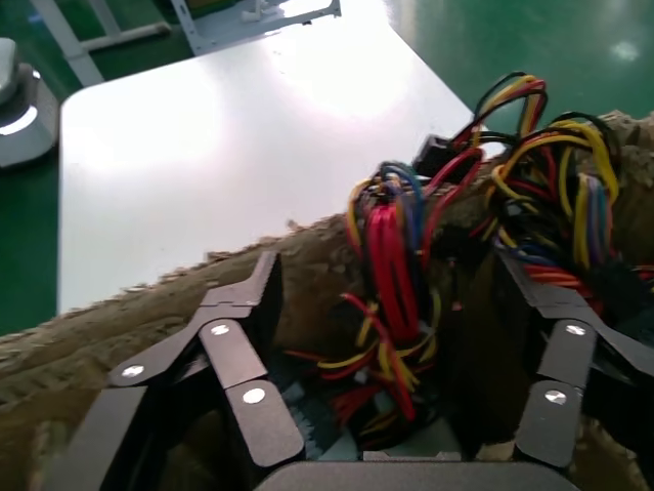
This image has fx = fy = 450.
Point (249,146) lies at roughly 25.4 inches from the camera.
The distance of point (67,70) from point (162,77) is about 68.7 inches.
The scene depth at point (134,315) is 6.7 inches.
